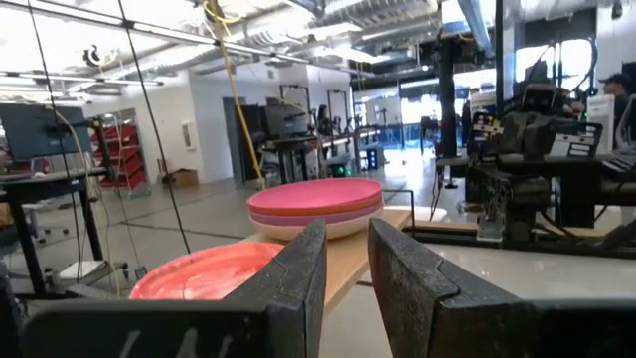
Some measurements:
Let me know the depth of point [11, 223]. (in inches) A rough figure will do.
Depth: 94 in.
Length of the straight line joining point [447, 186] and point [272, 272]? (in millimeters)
About 1168 mm.
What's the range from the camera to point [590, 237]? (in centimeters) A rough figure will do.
Estimated at 64 cm.
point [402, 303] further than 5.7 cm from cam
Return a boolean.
True
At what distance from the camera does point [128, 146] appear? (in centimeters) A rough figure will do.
Its depth is about 584 cm.
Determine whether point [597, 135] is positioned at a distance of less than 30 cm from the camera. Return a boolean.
False
